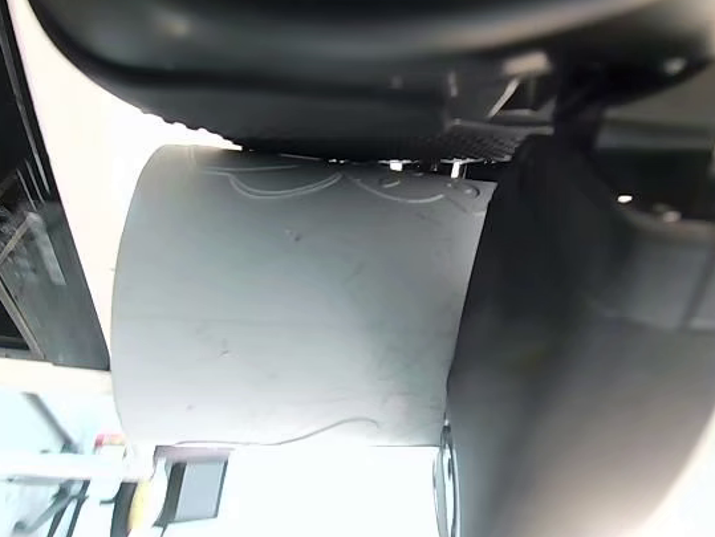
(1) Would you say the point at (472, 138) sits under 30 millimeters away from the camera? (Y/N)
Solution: N
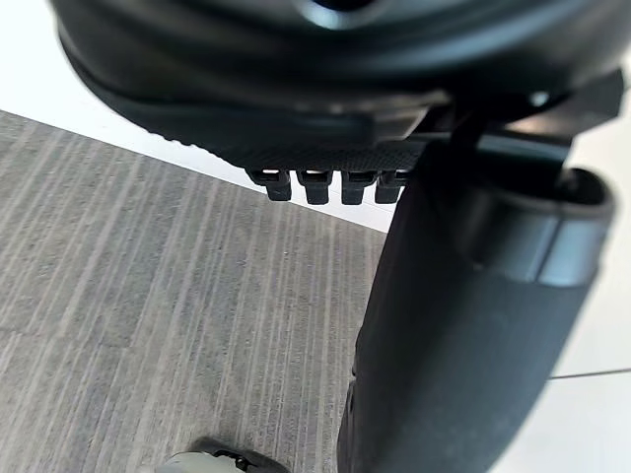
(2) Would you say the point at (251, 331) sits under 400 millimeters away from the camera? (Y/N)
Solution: N
